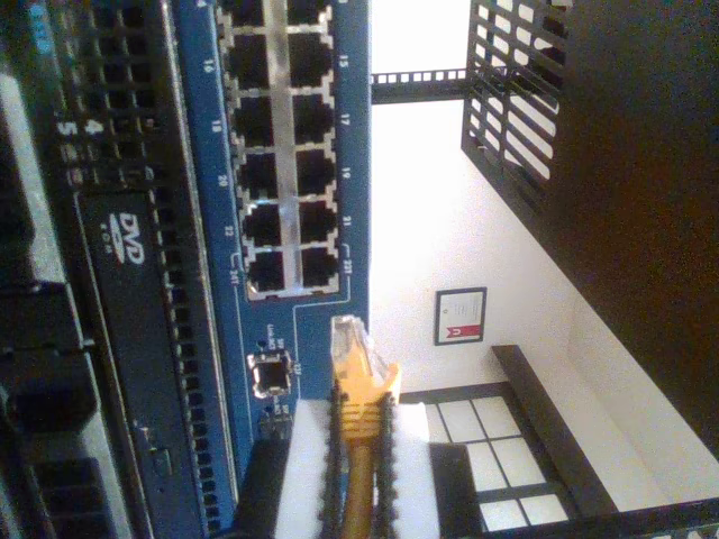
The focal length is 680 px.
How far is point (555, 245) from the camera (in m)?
0.429
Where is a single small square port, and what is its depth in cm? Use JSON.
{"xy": [271, 374], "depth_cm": 20.2}
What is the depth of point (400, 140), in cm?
286.8
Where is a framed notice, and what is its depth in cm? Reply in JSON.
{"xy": [461, 316], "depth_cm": 352.4}
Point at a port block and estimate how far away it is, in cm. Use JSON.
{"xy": [279, 147], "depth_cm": 16.9}
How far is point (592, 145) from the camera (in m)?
0.370
